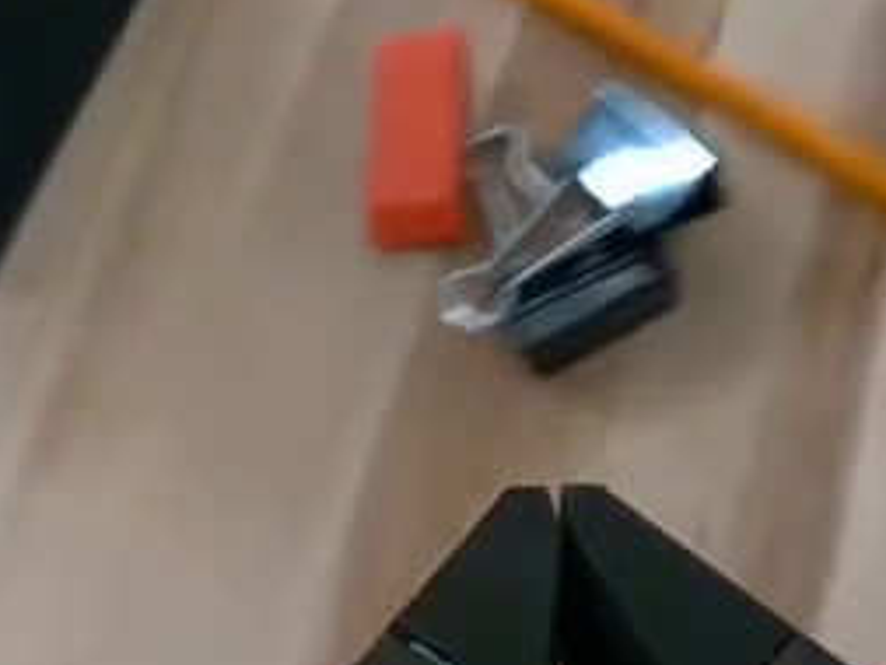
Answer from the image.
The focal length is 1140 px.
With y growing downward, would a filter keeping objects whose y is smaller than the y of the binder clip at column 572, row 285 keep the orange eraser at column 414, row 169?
yes

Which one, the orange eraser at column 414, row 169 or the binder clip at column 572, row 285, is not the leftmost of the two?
the binder clip

